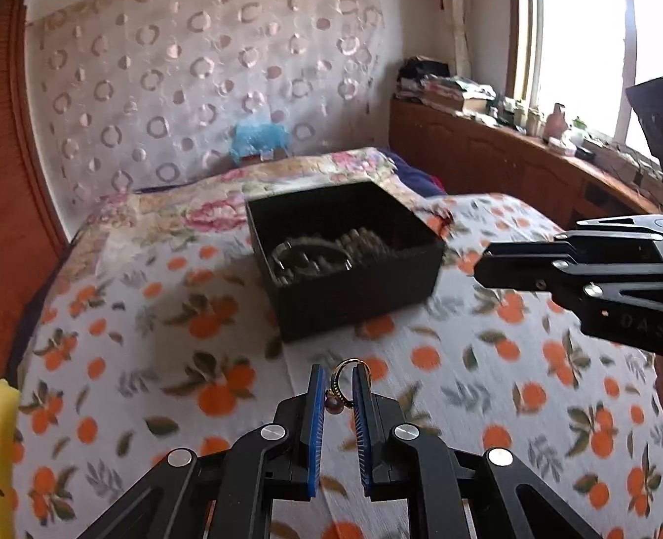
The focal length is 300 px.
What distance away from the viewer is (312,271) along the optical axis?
241mm

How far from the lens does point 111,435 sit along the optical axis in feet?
0.466

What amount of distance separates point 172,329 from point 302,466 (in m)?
0.198

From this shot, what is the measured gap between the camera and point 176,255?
0.300 m

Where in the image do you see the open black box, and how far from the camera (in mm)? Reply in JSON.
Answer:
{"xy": [365, 288], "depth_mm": 204}

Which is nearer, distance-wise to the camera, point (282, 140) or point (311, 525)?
point (311, 525)

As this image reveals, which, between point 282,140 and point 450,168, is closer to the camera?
point 450,168

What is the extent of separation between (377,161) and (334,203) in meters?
1.175

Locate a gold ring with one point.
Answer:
(343, 382)

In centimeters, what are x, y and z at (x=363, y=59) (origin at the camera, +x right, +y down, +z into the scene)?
(20.8, -146.8, 173.6)

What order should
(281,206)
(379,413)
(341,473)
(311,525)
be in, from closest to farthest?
1. (379,413)
2. (311,525)
3. (341,473)
4. (281,206)

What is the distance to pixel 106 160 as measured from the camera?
1486 millimetres

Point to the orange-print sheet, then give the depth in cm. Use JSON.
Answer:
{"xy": [439, 382], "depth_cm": 18.4}

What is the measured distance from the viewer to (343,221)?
12.09 inches

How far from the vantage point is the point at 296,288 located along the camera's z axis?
7.13 inches

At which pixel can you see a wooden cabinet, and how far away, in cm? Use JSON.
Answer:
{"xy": [513, 170], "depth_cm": 125.6}

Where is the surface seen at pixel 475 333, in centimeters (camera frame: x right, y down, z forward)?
(11.3, 4.9, 21.6)

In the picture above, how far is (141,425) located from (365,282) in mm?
182

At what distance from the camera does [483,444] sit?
14.5 cm

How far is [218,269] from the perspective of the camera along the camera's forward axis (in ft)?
0.916

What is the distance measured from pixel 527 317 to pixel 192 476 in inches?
10.65
